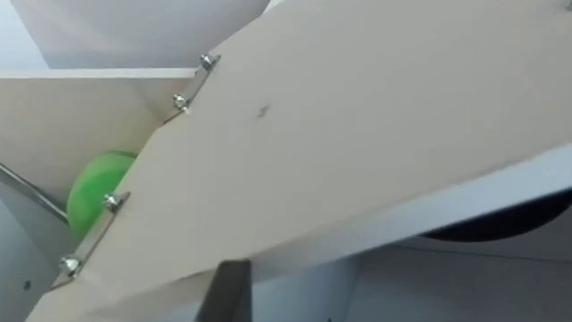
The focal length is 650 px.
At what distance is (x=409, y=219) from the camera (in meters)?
0.14

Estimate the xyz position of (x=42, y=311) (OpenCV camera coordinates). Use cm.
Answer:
(-9.2, 5.7, 24.6)

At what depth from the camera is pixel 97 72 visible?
379 millimetres

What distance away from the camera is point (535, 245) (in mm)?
526

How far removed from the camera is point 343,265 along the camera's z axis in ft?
1.74

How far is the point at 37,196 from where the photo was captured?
49.5cm

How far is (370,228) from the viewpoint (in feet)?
0.49

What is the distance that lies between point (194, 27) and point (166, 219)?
0.908ft

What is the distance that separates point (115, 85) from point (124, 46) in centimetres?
15.0

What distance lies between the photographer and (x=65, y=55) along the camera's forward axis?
1.773 ft

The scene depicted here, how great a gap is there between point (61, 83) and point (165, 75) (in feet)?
0.26

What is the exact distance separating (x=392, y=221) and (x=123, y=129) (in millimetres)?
284

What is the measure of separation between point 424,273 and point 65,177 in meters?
0.30

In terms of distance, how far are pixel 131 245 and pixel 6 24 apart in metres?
0.36

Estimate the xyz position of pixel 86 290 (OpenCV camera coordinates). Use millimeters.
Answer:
(-71, 46, 233)

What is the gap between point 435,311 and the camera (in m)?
0.53

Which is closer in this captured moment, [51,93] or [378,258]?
[51,93]

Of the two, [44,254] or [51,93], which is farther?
[44,254]

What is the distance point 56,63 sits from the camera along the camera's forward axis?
1.804ft

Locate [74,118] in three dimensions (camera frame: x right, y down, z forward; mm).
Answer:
(-132, -26, 413)

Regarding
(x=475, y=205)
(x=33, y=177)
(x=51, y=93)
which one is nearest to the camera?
(x=475, y=205)

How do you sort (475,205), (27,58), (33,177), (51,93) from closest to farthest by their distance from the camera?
(475,205), (51,93), (33,177), (27,58)

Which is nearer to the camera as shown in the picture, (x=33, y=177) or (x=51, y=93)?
(x=51, y=93)
